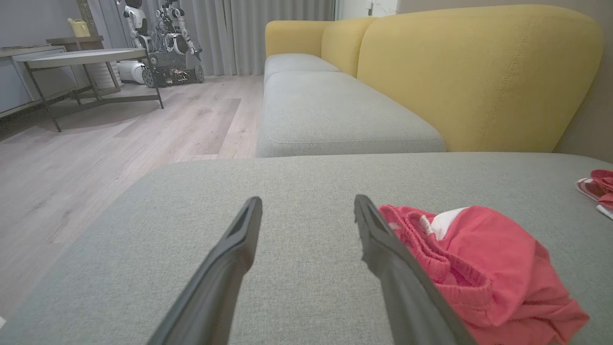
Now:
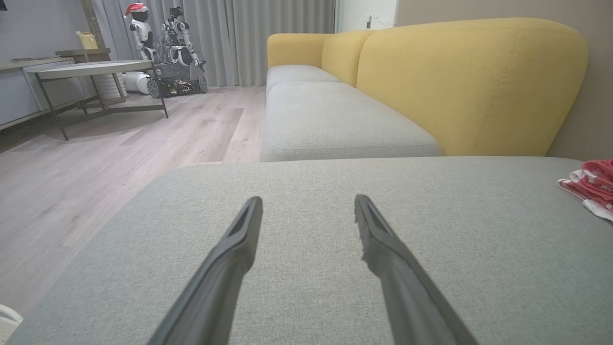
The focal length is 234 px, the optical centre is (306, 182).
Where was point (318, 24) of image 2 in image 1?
[318, 11]
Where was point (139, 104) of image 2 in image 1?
[133, 94]
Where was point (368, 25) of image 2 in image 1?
[369, 12]
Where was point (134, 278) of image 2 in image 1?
[113, 292]
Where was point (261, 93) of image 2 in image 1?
[259, 83]
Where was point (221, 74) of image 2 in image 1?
[218, 62]
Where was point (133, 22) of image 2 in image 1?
[126, 8]
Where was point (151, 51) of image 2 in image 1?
[146, 38]
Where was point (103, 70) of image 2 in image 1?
[96, 59]
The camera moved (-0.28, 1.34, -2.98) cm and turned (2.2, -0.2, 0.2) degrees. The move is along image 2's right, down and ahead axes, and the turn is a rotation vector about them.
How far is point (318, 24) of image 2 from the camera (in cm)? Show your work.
In image 1: (318, 11)
Lens distortion: small
With the camera's turn undone = (318, 11) rotated by (-2.2, 0.2, -0.2) degrees = (318, 24)
Disparity in x = 318 − 318 = 0 px, too small to triangulate
Estimated depth ≈ 327.8 cm
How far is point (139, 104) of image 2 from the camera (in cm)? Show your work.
In image 1: (133, 94)
Lens distortion: small
With the camera's turn undone = (133, 94) rotated by (-2.2, 0.2, -0.2) degrees = (136, 105)
Disparity in x = 136 − 139 = -3 px, too small to triangulate
Estimated depth ≈ 252.8 cm
